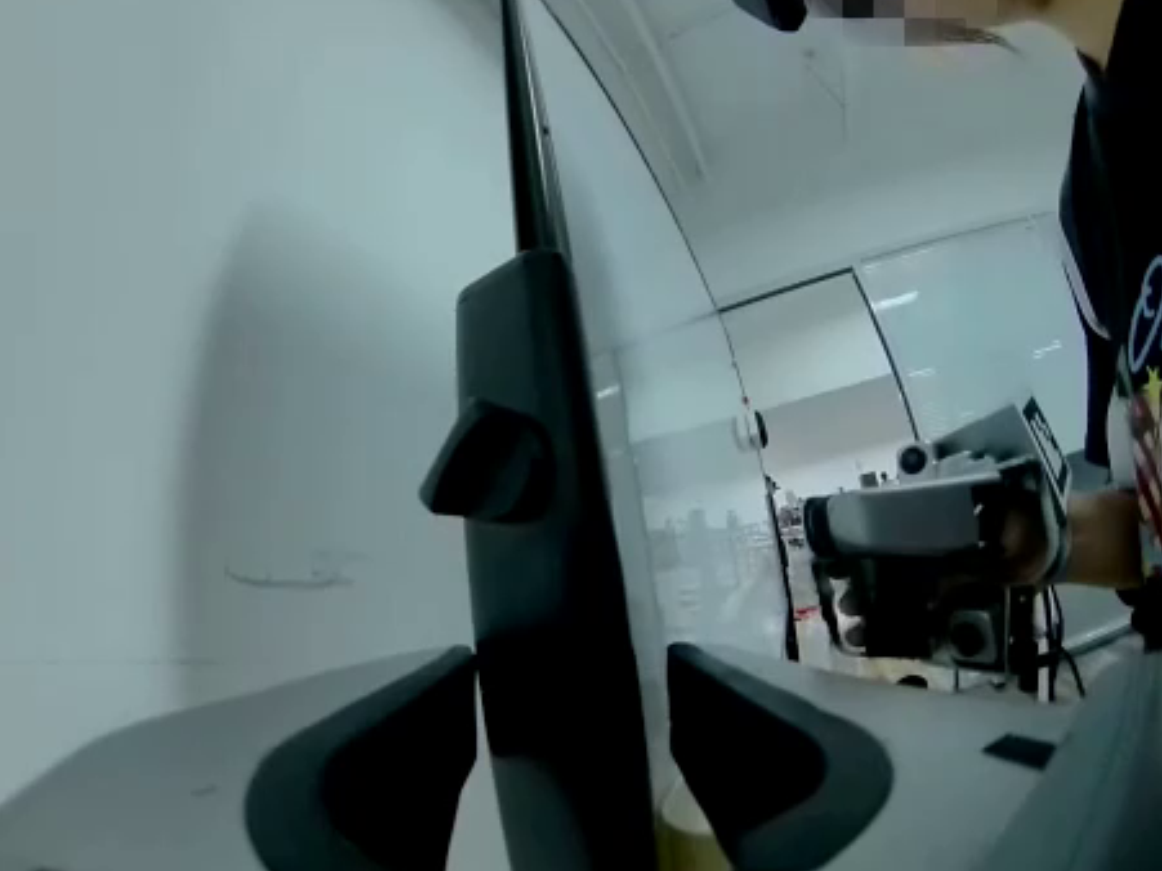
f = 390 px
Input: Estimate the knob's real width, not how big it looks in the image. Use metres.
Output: Best guess: 0.029 m.
